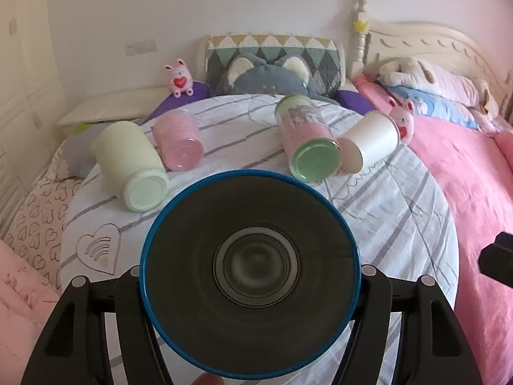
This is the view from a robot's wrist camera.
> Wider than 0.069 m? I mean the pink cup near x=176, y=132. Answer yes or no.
no
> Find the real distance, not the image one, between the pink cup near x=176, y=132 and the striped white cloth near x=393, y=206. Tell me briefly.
Around 0.289 m, point to point.
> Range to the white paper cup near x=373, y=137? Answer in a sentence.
It's 0.257 m away.
